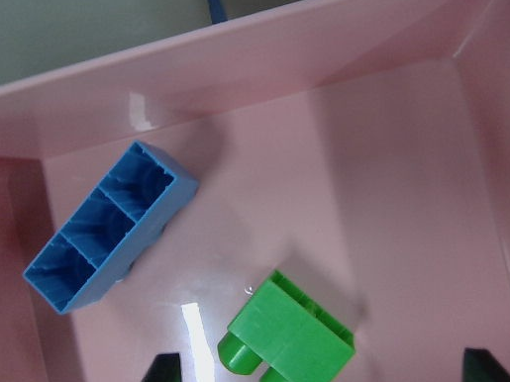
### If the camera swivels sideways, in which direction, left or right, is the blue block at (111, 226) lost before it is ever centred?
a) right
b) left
a)

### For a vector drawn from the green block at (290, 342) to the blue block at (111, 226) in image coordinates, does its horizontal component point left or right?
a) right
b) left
b)

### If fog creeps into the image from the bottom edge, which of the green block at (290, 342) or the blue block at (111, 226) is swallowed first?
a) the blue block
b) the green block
b)

